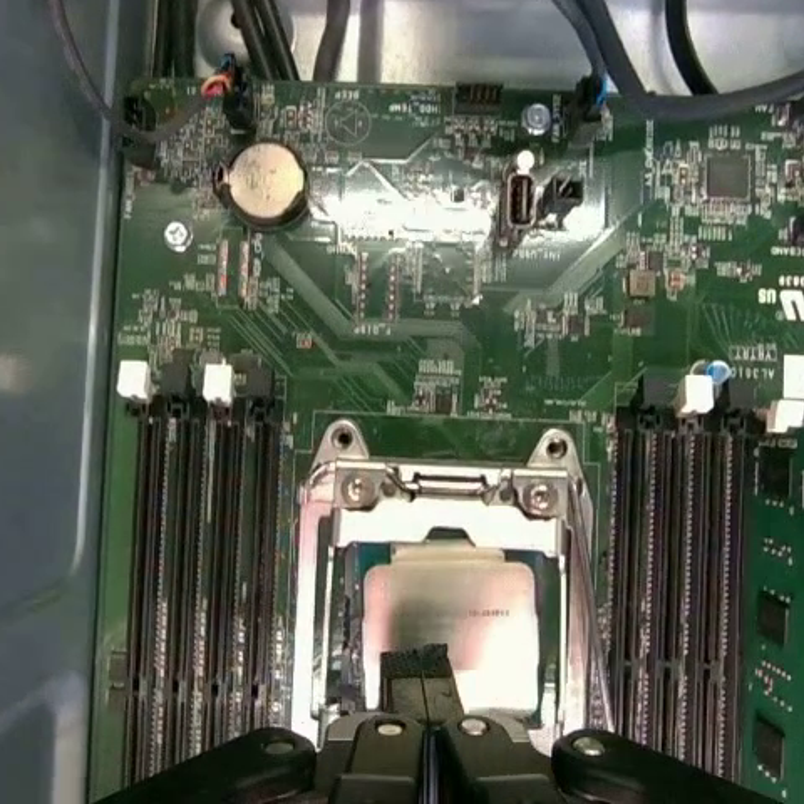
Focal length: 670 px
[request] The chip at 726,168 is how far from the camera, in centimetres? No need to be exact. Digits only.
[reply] 18
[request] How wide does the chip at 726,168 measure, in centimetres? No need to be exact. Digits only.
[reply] 1
